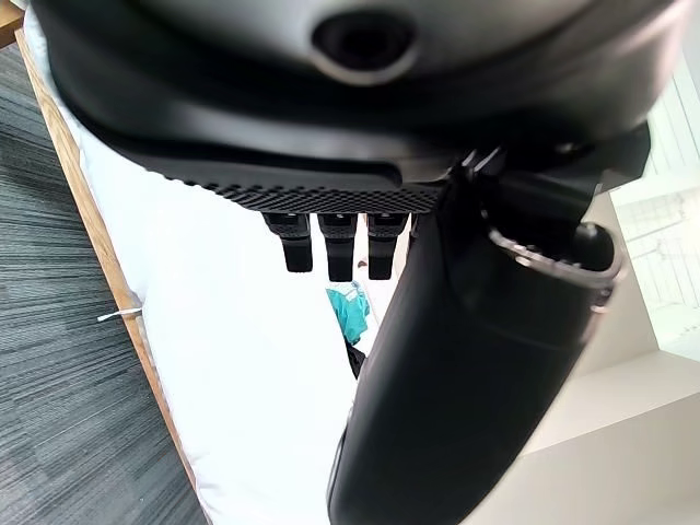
Give the 3D distance separating the surface at (264, 343) and the surface at (127, 469).
around 22 inches
Give the 3D distance separating the surface at (383, 368) and the surface at (618, 254).
around 2 inches
Give the 3D distance separating the surface at (455, 421) and the surface at (217, 397).
around 26 inches
